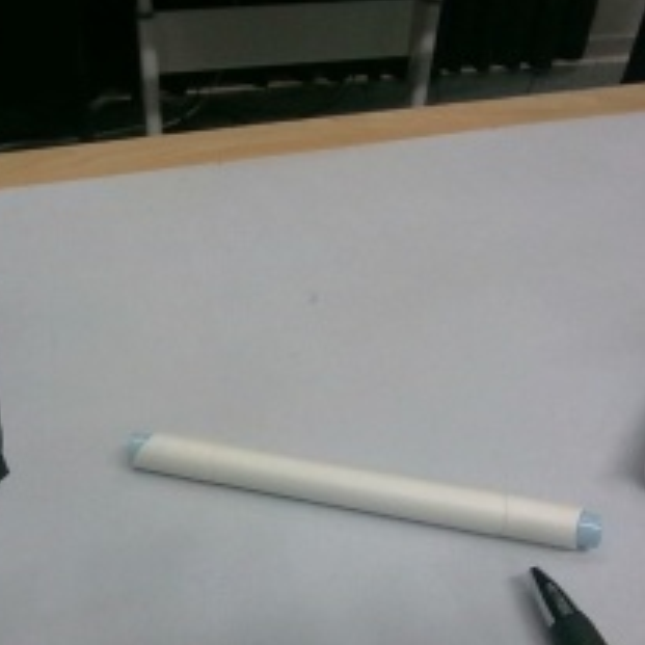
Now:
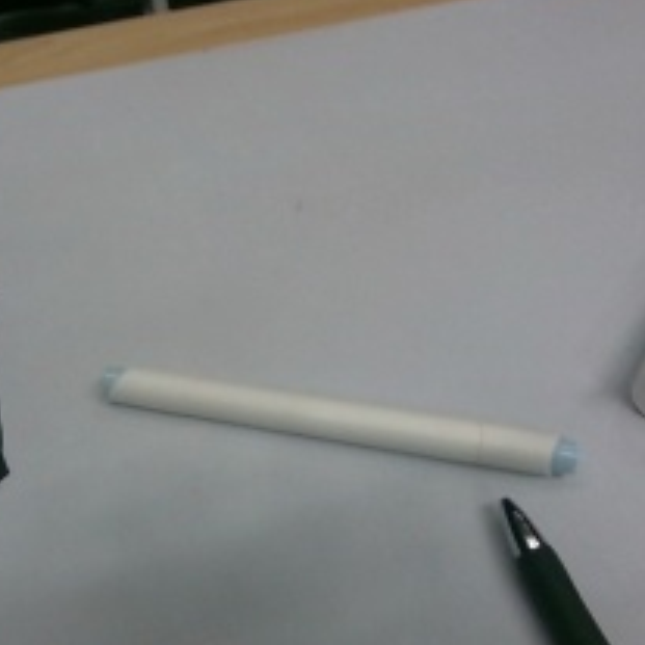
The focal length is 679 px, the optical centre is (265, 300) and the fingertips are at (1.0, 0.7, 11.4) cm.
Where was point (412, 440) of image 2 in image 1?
[438, 509]
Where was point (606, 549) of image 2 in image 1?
[637, 622]
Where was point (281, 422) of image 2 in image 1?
[307, 488]
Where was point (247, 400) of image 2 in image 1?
[273, 466]
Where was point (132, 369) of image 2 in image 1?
[157, 434]
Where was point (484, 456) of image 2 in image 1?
[510, 527]
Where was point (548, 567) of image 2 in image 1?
[582, 632]
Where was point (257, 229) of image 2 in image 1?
[273, 316]
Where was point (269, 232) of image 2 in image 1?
[285, 319]
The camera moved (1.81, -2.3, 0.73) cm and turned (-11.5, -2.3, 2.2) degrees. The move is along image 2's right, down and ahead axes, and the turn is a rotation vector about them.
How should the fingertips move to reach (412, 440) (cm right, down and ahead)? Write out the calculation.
Match in image 1: (438, 509)
Lens distortion: small
Corrected for the turn = (438, 509) rotated by (11.5, 2.3, -2.2) degrees = (465, 361)
Disparity in y = 361 - 440 = -79 px
Pixels from centre = 361 - 300 = 61 px
Depth = (focal length * move down - pixels from centre * move ahead) / disparity = (679 * (-2.3) - 61 * 0.73) / (-79) = (-1561.7 - 44.53) / (-79) = -1606.23 / (-79) = 20.3 cm
Right of the camera = (x - centre x) * depth / focal length = (412 - 265) * 20.3 / 679 = 4.4 cm
Down from the camera = (y - centre y) * depth / focal length = (440 - 300) * 20.3 / 679 = 4.2 cm
Offset = (right, down, depth) - fingertips = (4.4, 4.2, 20.3) - (1.0, 0.7, 11.4) = (3.4, 3.5, 8.9) cm
Is that point where the fingertips would close? no
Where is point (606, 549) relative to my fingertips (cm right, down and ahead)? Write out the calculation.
Match in image 1: (637, 622)
Lens distortion: small
Corrected for the turn = (637, 622) rotated by (11.5, 2.3, -2.2) degrees = (655, 459)
Disparity in y = 459 - 549 = -90 px
Pixels from centre = 459 - 300 = 159 px
Depth = (focal length * move down - pixels from centre * move ahead) / disparity = (679 * (-2.3) - 159 * 0.73) / (-90) = (-1561.7 - 116.07) / (-90) = -1677.77 / (-90) = 18.6 cm
Right of the camera = (x - centre x) * depth / focal length = (606 - 265) * 18.6 / 679 = 9.3 cm
Down from the camera = (y - centre y) * depth / focal length = (549 - 300) * 18.6 / 679 = 6.8 cm
Offset = (right, down, depth) - fingertips = (9.3, 6.8, 18.6) - (1.0, 0.7, 11.4) = (8.3, 6.1, 7.2) cm
Is that point where the fingertips would close? no
